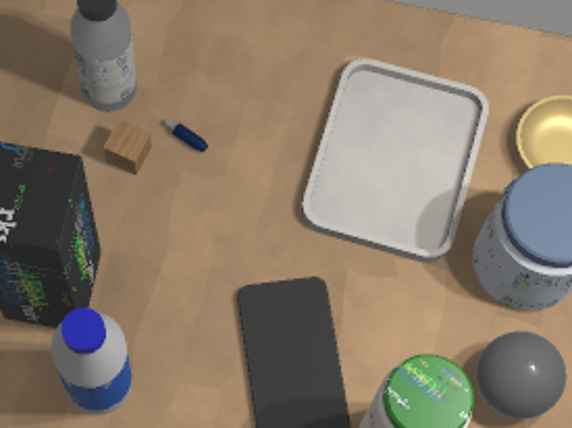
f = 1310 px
The Euclidean distance from point x=483, y=188 to the jar at x=543, y=235 measures 139 mm.
The Euclidean distance from point x=369, y=188 to point x=127, y=387 measures 263 mm.
The Euclidean distance from point x=375, y=77 to point x=194, y=339 measures 277 mm.
